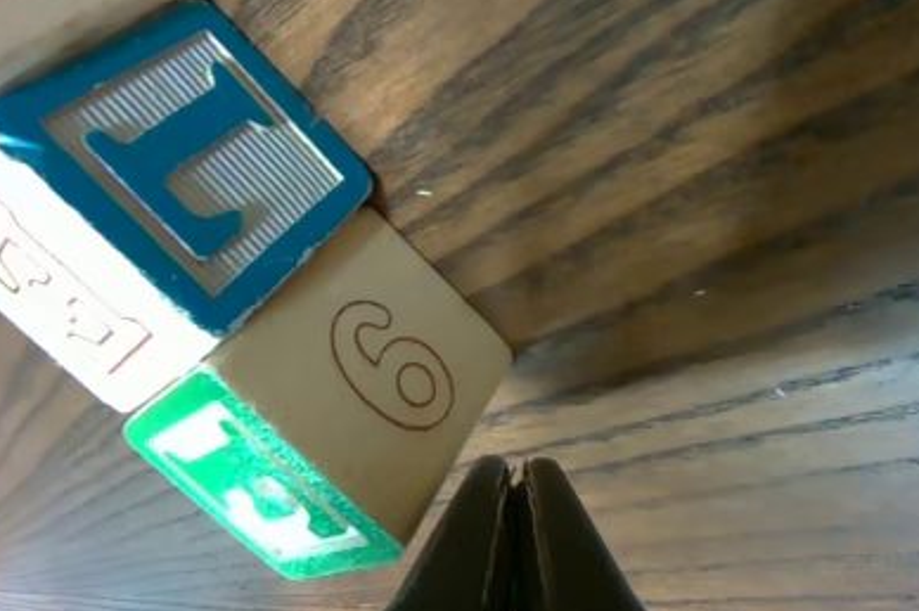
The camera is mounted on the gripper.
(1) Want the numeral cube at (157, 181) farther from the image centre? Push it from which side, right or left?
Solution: right
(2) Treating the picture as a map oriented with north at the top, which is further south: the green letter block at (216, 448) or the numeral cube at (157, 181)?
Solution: the green letter block
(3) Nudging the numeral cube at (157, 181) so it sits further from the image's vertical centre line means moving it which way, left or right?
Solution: left
